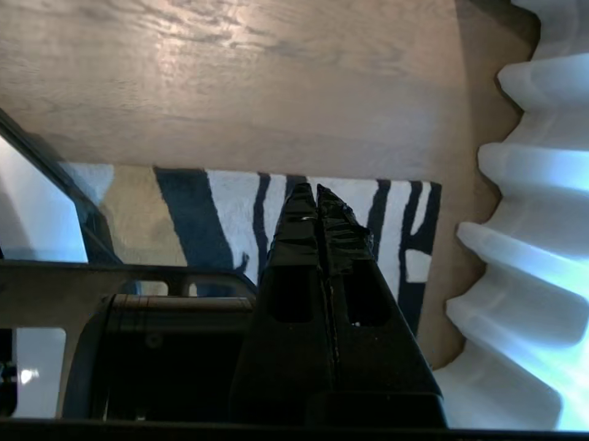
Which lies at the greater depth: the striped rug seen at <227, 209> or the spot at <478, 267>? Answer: spot at <478, 267>
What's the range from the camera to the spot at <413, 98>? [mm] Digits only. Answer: 827
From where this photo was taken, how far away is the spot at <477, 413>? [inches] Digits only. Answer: 30.6
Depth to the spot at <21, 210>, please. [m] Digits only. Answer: 0.426
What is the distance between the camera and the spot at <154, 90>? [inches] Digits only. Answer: 26.7
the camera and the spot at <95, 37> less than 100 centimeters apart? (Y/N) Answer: Y.
